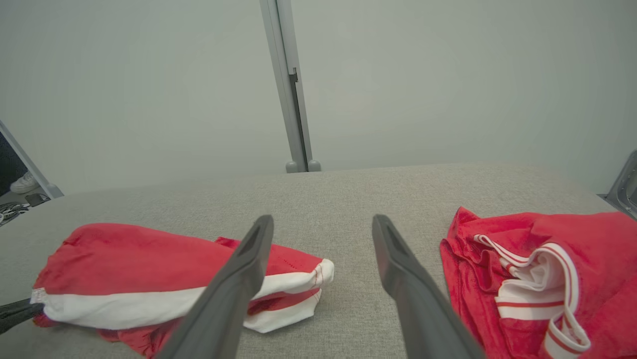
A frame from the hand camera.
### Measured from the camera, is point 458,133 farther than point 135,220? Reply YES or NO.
YES

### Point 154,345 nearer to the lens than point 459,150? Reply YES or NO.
YES

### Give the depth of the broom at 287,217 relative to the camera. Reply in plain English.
I don't see a broom.

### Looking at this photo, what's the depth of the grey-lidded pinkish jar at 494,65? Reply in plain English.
I can't tell, because I don't see any grey-lidded pinkish jar.

